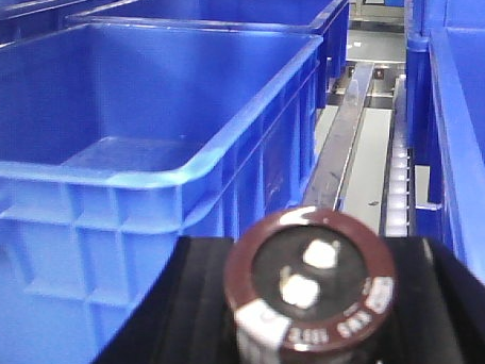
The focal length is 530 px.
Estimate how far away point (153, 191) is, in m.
0.264
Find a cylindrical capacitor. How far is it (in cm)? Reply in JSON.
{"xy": [310, 276], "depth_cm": 8.8}
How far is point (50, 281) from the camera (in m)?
0.303
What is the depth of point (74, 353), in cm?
32.2
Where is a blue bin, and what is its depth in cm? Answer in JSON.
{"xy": [120, 138], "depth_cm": 71.1}
